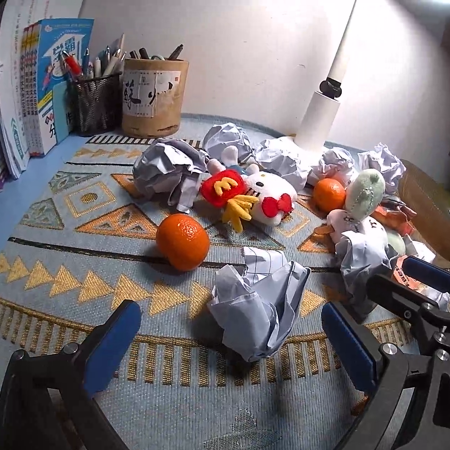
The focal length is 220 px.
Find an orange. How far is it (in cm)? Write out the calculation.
Pixel: (183, 242)
Endpoints: (162, 221), (202, 261)
Size in pixels = √((202 - 162)² + (261 - 221)²) = 57 px
Actual size ≈ 3.7 cm
Distance from the camera = focal length · actual size / size in pixels = 220 · 3.7 / 57 = 14.3 cm
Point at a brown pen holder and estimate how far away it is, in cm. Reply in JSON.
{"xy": [153, 84], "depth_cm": 22.5}
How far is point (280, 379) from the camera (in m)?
0.12
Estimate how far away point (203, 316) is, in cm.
13.7
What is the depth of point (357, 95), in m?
0.31
